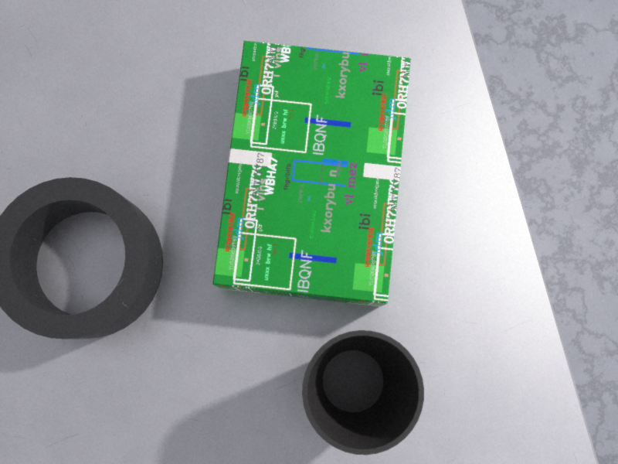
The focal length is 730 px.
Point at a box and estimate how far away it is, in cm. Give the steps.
Location: (313, 174)
Edges: (299, 297), (326, 50)
Size in the image = √((326 - 299)² + (297 - 50)²) = 248 px
True size ≈ 16.9 cm
Depth = focal length × true size / size in the image = 730 × 16.9 / 248 = 49.7 cm
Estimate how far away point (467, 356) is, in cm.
51.8
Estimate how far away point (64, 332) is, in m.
0.473
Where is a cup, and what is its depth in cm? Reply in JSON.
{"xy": [363, 392], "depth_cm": 51.0}
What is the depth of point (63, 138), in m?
0.540
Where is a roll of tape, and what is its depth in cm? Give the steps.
Location: (29, 237)
Edges: (81, 178), (81, 338)
Size in the image = 338 - 178 = 160 px
True size ≈ 10.5 cm
Depth = focal length × true size / size in the image = 730 × 10.5 / 160 = 47.9 cm
